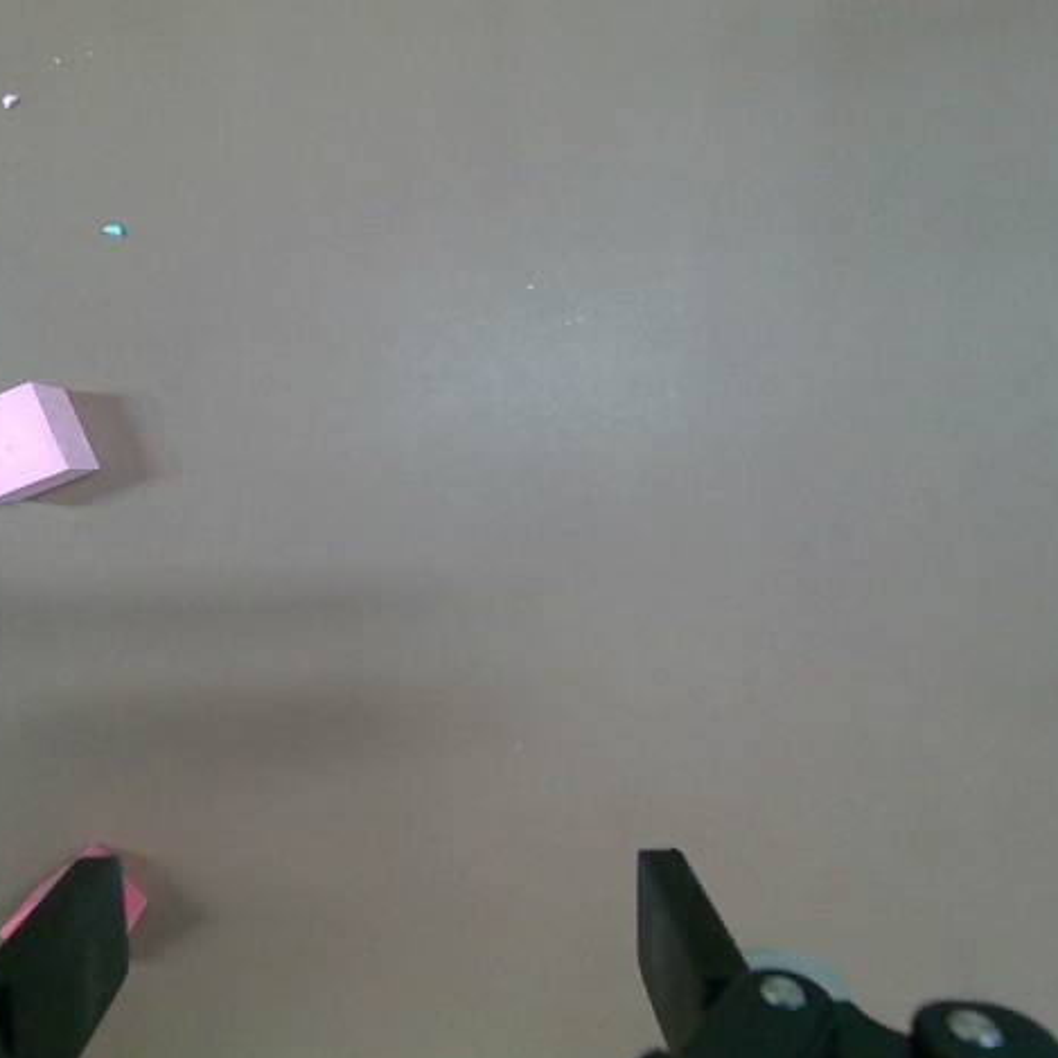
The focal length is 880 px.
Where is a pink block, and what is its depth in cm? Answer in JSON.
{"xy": [21, 445], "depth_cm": 54.9}
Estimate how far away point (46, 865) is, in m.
0.64
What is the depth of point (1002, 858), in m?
0.66
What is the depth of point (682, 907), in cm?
12.6
